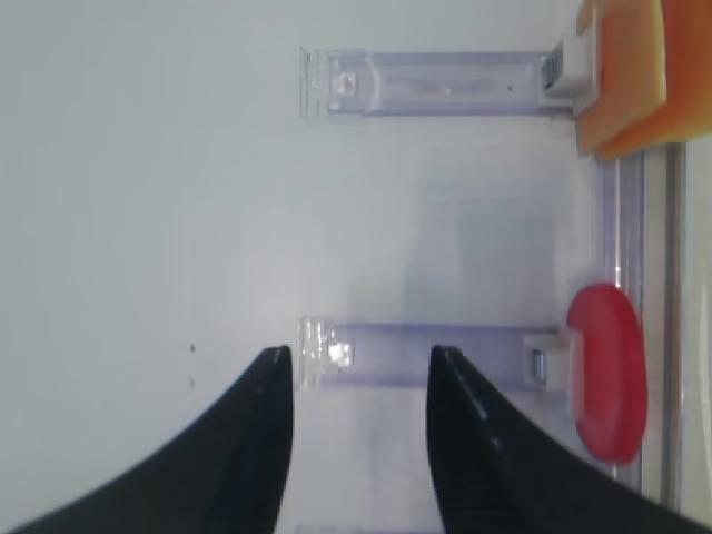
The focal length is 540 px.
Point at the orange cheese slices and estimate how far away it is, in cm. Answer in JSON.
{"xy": [629, 72], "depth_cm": 23.8}
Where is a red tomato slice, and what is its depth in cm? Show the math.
Pixel: (606, 373)
Edges: (602, 284), (614, 461)
Size in the image = √((614 - 602)² + (461 - 284)²) = 177 px
True size ≈ 7.9 cm
Depth = focal length · true size / size in the image = 540 · 7.9 / 177 = 24.1 cm
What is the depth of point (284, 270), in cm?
31.6
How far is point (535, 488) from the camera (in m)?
0.067
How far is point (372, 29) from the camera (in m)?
0.318
